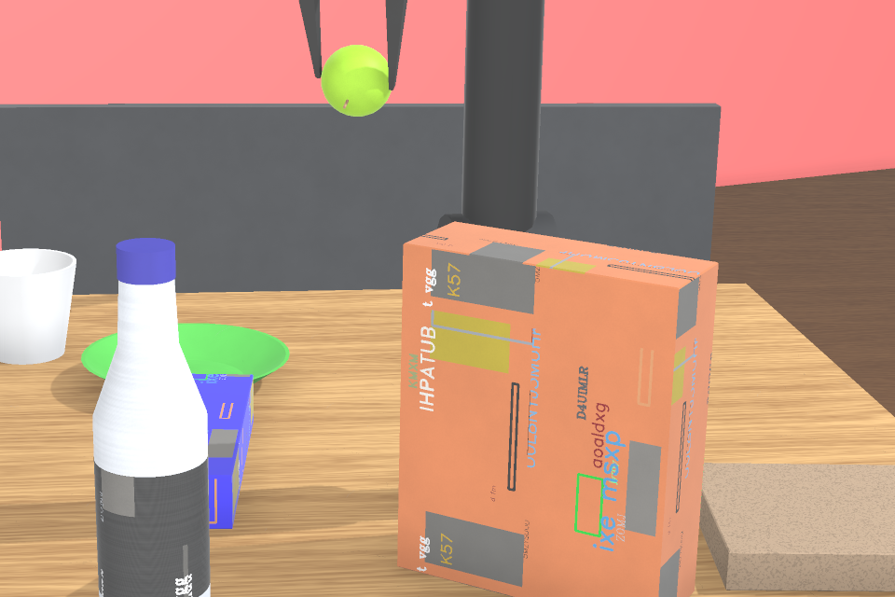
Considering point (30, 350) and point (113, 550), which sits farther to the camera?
point (30, 350)

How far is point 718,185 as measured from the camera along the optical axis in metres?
5.33

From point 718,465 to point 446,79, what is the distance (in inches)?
145.41

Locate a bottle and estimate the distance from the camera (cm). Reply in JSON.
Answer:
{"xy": [150, 442], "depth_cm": 87.4}

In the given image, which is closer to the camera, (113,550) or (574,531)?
(113,550)

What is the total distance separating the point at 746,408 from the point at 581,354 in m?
0.42

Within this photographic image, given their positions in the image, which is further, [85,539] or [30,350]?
[30,350]

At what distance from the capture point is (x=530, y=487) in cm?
98.7

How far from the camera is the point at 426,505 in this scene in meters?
1.02

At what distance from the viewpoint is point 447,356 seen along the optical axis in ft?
3.25

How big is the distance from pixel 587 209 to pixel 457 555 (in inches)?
32.39

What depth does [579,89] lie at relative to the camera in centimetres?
498.8

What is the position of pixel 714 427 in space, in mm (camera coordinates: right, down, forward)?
(203, 98, 1291)

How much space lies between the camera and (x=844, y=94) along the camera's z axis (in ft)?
17.96

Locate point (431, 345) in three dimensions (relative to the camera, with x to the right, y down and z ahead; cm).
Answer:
(-1.0, 2.8, 99.5)

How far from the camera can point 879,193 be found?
5293mm

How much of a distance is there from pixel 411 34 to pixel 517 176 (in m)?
3.67

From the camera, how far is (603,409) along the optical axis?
37.46 inches
